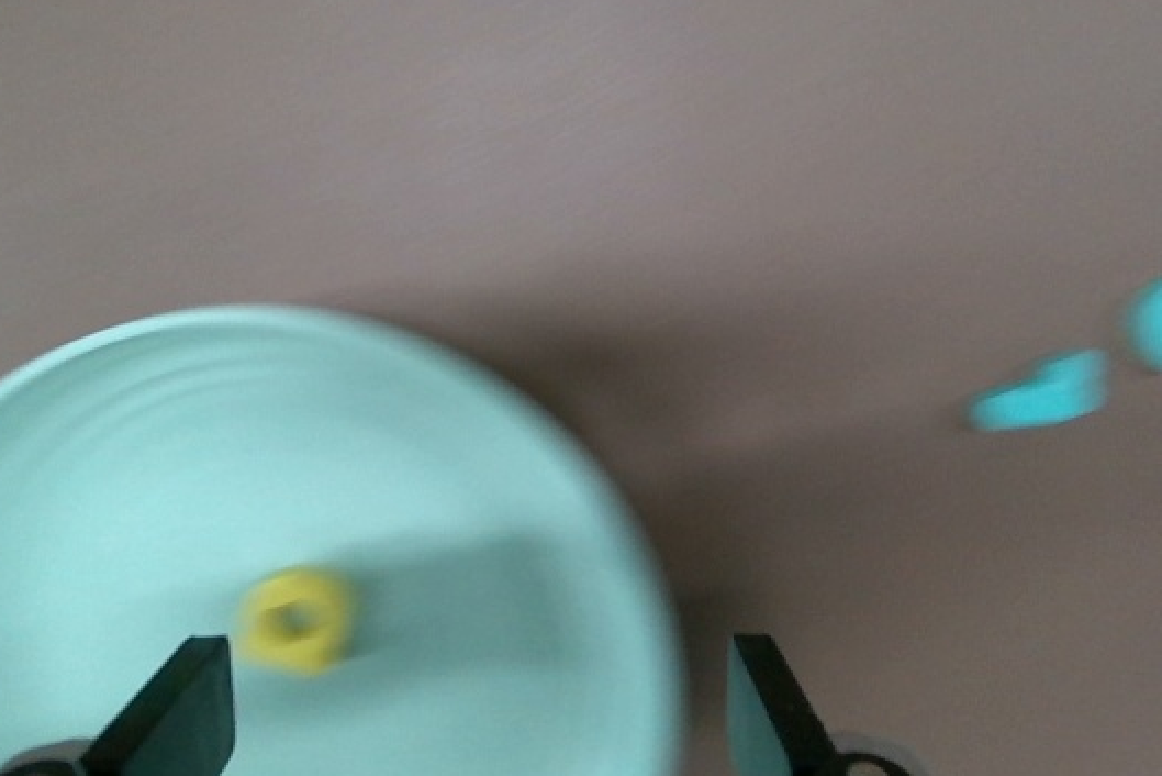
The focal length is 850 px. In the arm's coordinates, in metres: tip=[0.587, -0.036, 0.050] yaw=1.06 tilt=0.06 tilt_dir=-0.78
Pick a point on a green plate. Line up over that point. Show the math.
Green plate: pixel (93, 515)
Where the gripper would land: (497, 555)
Gap right in the image: about -0.103 m
Gap up in the image: about 0.011 m
Image right, in the arm's axes = (cos(yaw), sin(yaw)) = (cos(1.06), sin(1.06)) = (0.489, 0.872)
Image up, in the arm's axes = (-sin(yaw), cos(yaw)) = (-0.872, 0.489)
Move = gap right * image right + gap up * image up = -0.103 * (0.489, 0.872) + 0.011 * (-0.872, 0.489) = (-0.060, -0.084) m
New position = tip + move = (0.587, -0.036) + (-0.060, -0.084) = (0.527, -0.120) m
Distance to move = sqrt((-0.060)^2 + (-0.084)^2) = 0.103 m
Already lined up (within 0.02 m)? 0.103 >= 0.02, so no
